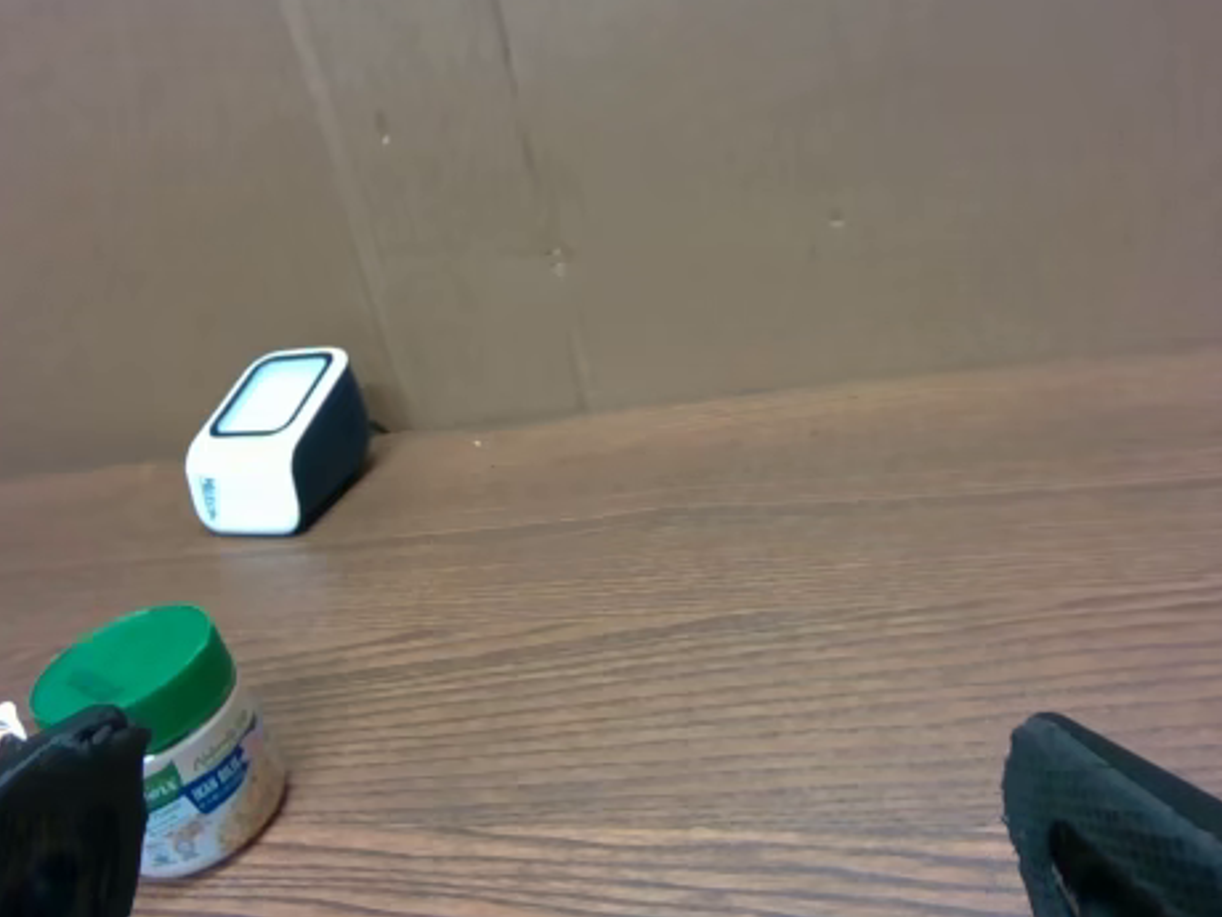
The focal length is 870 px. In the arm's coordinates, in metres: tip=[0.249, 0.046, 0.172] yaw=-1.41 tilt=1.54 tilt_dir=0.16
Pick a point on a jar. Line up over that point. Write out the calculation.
Jar: pixel (152, 665)
Going straight down, the gripper lands: below the picture
Offset right in the picture: about -0.187 m
Offset up in the picture: about 0.173 m
Picture right, in the arm's axes = (cos(yaw), sin(yaw)) = (cos(-1.41), sin(-1.41)) = (0.160, -0.987)
Picture up, in the arm's axes = (-sin(yaw), cos(yaw)) = (0.987, 0.160)
Move = offset right * picture right + offset up * picture up = -0.187 * (0.160, -0.987) + 0.173 * (0.987, 0.160) = (0.141, 0.212) m
Target = tip + move = (0.249, 0.046) + (0.141, 0.212) = (0.390, 0.258) m
Length of the move = sqrt(0.141^2 + 0.212^2) = 0.255 m
Lined up to begin with (within 0.02 m)? 0.255 >= 0.02, so no
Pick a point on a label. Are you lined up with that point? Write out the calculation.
Label: pixel (211, 777)
Going straight down, the gripper lands: below the picture
Offset right in the picture: about -0.176 m
Offset up in the picture: about 0.159 m
Picture right, in the arm's axes = (cos(yaw), sin(yaw)) = (cos(-1.41), sin(-1.41)) = (0.160, -0.987)
Picture up, in the arm's axes = (-sin(yaw), cos(yaw)) = (0.987, 0.160)
Move = offset right * picture right + offset up * picture up = -0.176 * (0.160, -0.987) + 0.159 * (0.987, 0.160) = (0.129, 0.199) m
Target = tip + move = (0.249, 0.046) + (0.129, 0.199) = (0.378, 0.245) m
Length of the move = sqrt(0.129^2 + 0.199^2) = 0.237 m
Lined up (within 0.02 m)? 0.237 >= 0.02, so no
